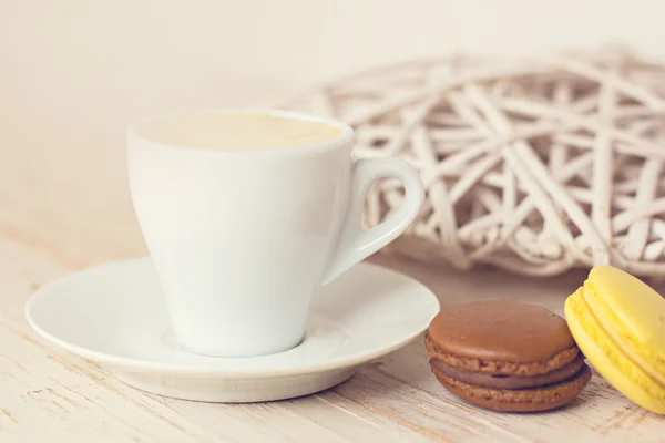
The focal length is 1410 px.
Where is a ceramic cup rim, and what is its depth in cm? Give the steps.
Position in the image: (241, 152)
Edges: (128, 130), (351, 134)
Size in pixels = √((351 − 128)² + (134 − 130)²) = 223 px
Real size ≈ 6.7 cm
Depth = focal length × real size ÷ size in pixels = 1410 × 6.7 ÷ 223 = 42.4 cm
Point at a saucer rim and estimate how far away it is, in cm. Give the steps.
Position in the image: (217, 373)
Edges: (31, 327), (413, 340)
Size in pixels = √((413 − 31)² + (340 − 327)²) = 382 px
Real size ≈ 10.7 cm
Depth = focal length × real size ÷ size in pixels = 1410 × 10.7 ÷ 382 = 39.5 cm
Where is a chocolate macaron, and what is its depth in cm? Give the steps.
Position in the image: (507, 356)
Edges: (427, 338), (589, 375)
Size in pixels = √((589 − 427)² + (375 − 338)²) = 166 px
Real size ≈ 4.7 cm
Depth = focal length × real size ÷ size in pixels = 1410 × 4.7 ÷ 166 = 39.9 cm
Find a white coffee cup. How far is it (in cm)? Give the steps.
Position in the image: (254, 229)
Edges: (152, 254), (422, 189)
Size in pixels = √((422 − 152)² + (254 − 189)²) = 278 px
Real size ≈ 8.2 cm
Depth = focal length × real size ÷ size in pixels = 1410 × 8.2 ÷ 278 = 41.6 cm
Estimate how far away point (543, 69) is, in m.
0.547
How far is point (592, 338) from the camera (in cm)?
40.0
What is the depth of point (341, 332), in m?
0.446
